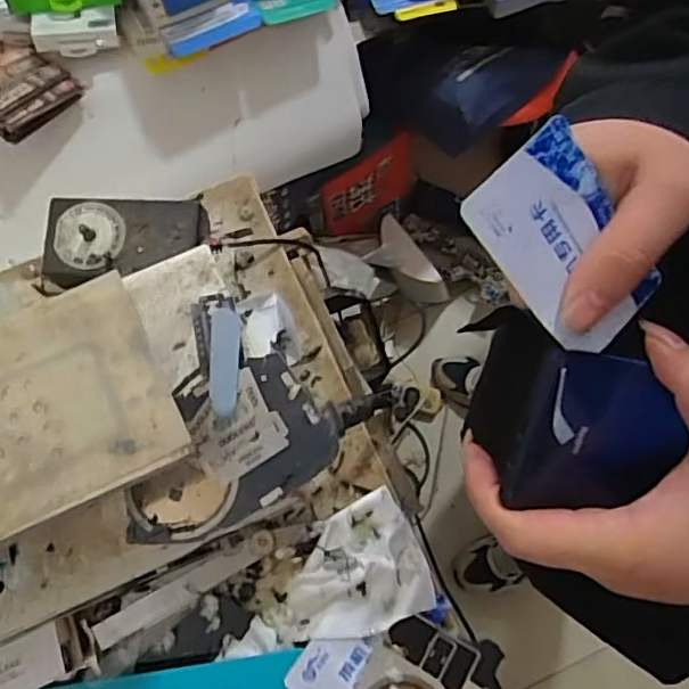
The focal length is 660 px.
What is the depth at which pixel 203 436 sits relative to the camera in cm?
31.0

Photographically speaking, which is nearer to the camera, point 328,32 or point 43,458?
point 43,458

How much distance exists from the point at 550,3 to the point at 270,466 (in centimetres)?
106.4

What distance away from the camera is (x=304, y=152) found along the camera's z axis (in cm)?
101.7

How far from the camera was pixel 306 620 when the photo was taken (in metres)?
0.364

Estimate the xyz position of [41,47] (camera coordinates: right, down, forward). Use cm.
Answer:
(-39.8, -39.0, 86.1)

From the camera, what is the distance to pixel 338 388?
1.301ft

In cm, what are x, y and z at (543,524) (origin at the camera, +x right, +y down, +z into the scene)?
(8.4, 7.6, 27.5)

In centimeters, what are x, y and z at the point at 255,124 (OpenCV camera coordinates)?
(-13.0, -32.2, 96.0)

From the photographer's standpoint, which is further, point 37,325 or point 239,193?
point 239,193

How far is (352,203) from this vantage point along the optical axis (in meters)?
1.306

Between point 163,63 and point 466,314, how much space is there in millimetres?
892

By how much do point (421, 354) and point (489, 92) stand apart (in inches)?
23.18

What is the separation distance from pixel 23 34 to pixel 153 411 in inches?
33.21

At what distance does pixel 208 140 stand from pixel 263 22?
178mm

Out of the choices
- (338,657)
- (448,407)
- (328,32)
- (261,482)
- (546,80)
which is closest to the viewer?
(261,482)

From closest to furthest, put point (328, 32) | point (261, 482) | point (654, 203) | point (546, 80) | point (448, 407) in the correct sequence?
point (654, 203) → point (261, 482) → point (328, 32) → point (546, 80) → point (448, 407)

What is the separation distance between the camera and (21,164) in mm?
901

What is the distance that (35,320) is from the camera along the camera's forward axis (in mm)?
268

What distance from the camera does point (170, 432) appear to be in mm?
260

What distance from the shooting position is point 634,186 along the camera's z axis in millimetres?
250

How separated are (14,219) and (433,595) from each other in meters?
0.801

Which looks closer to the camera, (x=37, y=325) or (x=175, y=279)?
(x=37, y=325)
